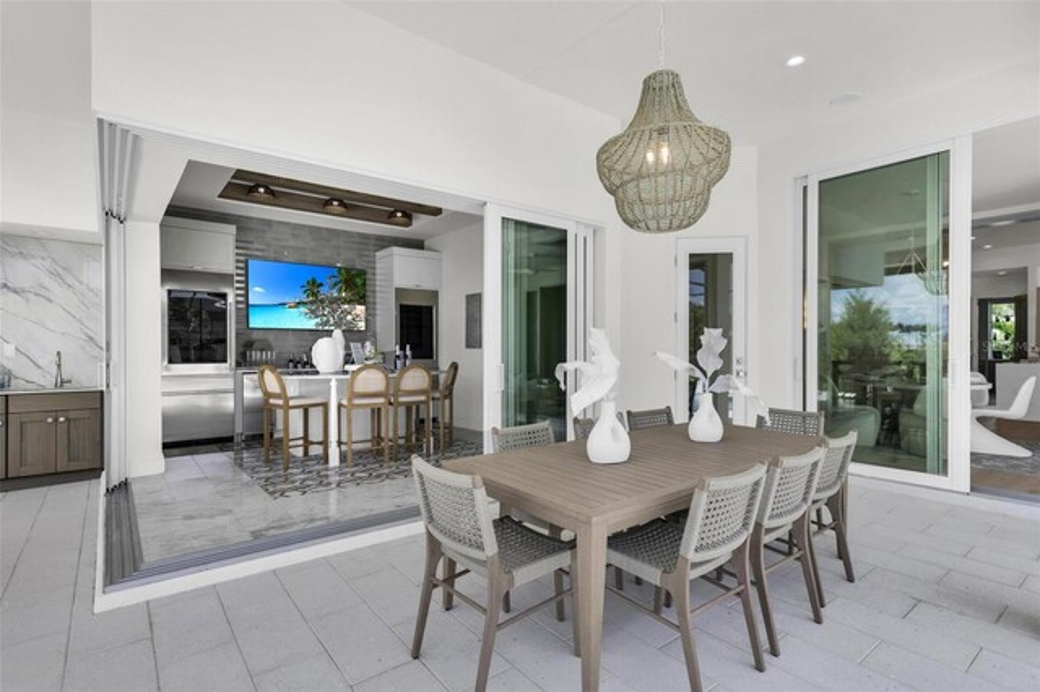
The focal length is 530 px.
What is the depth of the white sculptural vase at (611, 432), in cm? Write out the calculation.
Edge pixels: (607, 399), (607, 464)
Physical size: about 29.0 cm
Size in pixels = 464 - 399 = 65 px
Depth = focal length * physical size / size in pixels = 530 * 29.0 / 65 = 236.5 cm
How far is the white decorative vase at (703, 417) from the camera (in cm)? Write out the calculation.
Edge pixels: (705, 391), (705, 442)
Physical size: about 28.3 cm
Size in pixels = 442 - 391 = 51 px
Depth = focal length * physical size / size in pixels = 530 * 28.3 / 51 = 294.1 cm
